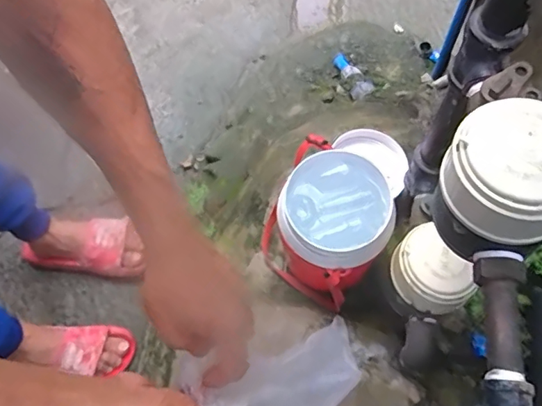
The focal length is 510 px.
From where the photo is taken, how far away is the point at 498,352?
31.3 centimetres

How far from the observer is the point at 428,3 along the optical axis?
126.1cm

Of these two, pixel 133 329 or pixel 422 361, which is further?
pixel 133 329

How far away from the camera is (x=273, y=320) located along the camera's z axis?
2.100ft

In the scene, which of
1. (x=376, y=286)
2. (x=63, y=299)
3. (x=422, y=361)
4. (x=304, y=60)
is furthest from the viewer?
(x=304, y=60)

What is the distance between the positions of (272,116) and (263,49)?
265 millimetres

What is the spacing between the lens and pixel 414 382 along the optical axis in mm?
580

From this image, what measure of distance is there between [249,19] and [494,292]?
107.3 centimetres

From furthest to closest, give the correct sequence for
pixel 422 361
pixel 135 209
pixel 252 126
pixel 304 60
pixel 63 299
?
pixel 304 60 → pixel 252 126 → pixel 63 299 → pixel 422 361 → pixel 135 209

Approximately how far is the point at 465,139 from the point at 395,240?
0.413 metres

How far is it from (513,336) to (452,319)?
352 millimetres

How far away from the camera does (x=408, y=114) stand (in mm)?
836

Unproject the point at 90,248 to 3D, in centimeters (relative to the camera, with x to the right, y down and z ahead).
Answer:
(-32.6, 8.0, 95.4)

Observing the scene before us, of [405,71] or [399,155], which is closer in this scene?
[399,155]

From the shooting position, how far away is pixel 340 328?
1.955 ft

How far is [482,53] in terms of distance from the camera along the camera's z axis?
0.384 m

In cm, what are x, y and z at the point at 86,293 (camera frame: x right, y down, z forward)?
(-33.1, 16.1, 95.1)

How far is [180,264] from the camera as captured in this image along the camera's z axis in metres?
0.372

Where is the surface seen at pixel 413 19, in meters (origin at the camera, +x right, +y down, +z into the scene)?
(0.364, -0.468, 1.252)

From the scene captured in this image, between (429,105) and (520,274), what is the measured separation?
0.549 metres

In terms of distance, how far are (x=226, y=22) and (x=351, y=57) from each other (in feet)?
1.155

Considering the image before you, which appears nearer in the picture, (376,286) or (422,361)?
(422,361)

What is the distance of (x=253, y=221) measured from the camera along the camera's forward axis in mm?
761
